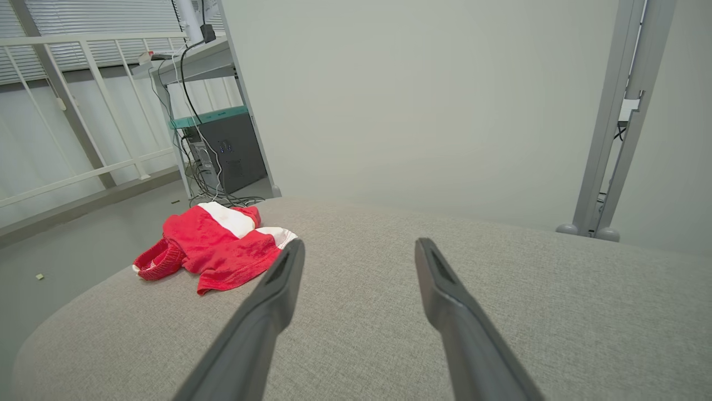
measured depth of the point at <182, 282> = 350 mm
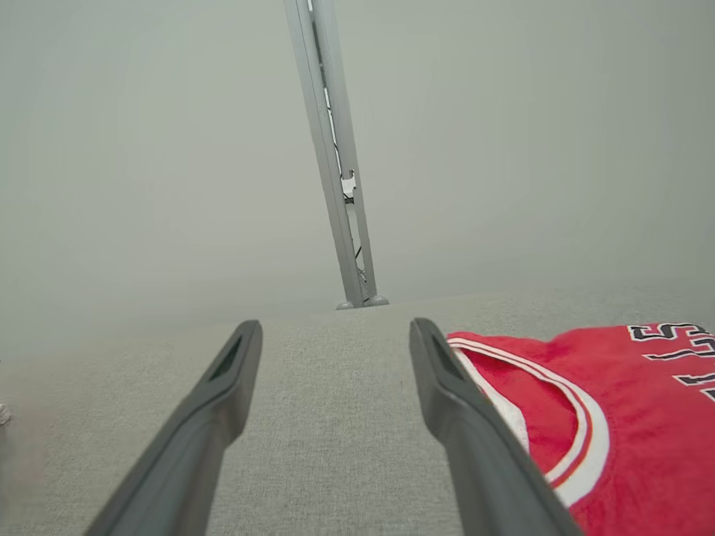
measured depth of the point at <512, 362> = 281 mm
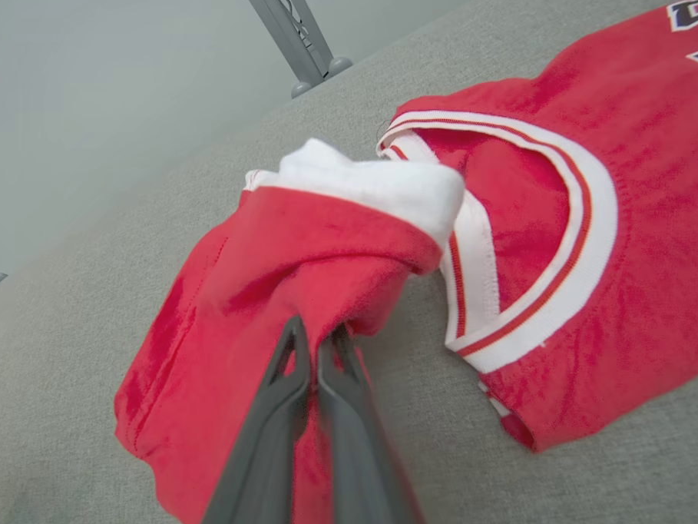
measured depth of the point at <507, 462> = 147 mm
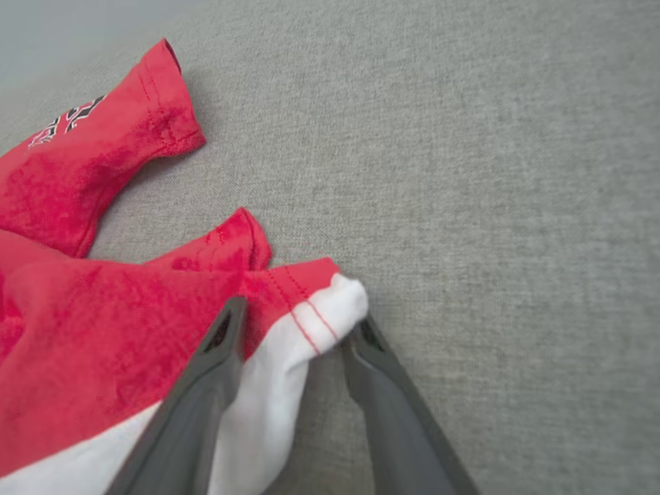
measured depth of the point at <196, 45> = 195 mm
